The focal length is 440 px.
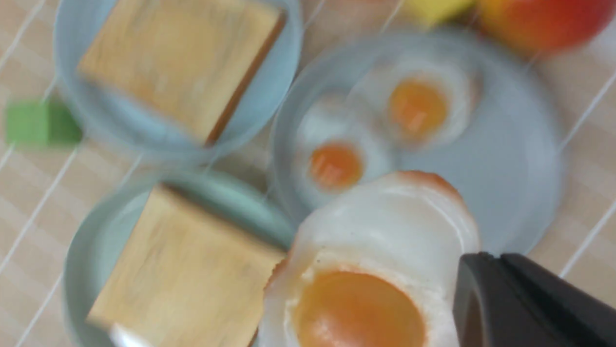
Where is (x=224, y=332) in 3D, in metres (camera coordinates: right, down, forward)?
(-0.057, 0.109, 0.304)

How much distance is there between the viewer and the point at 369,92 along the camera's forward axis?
0.30 meters

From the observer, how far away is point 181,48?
0.32m

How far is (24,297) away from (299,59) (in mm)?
285

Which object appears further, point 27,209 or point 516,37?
point 27,209

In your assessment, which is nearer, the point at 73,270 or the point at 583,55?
the point at 583,55

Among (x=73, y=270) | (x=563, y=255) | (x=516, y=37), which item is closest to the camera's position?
(x=516, y=37)

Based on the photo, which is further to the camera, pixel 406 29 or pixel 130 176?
pixel 130 176

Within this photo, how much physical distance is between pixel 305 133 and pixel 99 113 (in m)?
0.16

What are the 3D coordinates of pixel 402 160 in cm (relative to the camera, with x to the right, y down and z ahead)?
(6.5, -0.9, 30.2)

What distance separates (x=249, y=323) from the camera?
30.1cm

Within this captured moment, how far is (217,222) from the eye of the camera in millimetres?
313

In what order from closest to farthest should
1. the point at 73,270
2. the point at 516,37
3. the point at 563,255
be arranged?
the point at 516,37, the point at 563,255, the point at 73,270

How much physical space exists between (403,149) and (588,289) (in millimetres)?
149

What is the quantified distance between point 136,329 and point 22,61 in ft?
0.76

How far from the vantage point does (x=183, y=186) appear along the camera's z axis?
324 mm

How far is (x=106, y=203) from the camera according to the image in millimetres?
323

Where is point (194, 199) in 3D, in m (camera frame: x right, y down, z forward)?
(-0.083, 0.019, 0.326)

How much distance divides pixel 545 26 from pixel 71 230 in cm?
35.3

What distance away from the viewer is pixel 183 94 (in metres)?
0.32

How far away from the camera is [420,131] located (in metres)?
0.30

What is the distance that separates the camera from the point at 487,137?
0.29 meters

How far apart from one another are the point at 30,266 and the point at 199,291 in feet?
0.49
